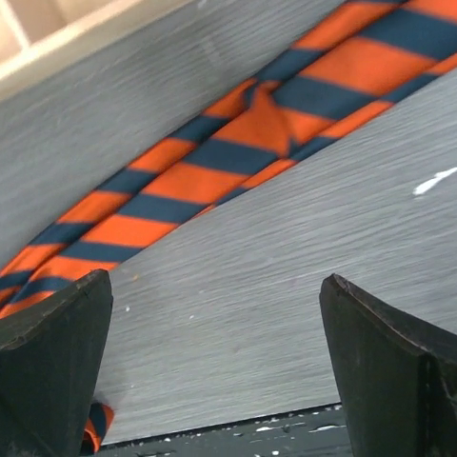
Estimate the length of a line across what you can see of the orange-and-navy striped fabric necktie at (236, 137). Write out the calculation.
True size ≈ 5.3 cm
Opposite edges: (215, 103), (263, 181)
Size in the image = √((263 - 215)² + (181 - 103)²) = 92 px
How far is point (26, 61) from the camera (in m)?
0.20
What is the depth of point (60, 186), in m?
0.28
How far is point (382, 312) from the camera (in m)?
0.10
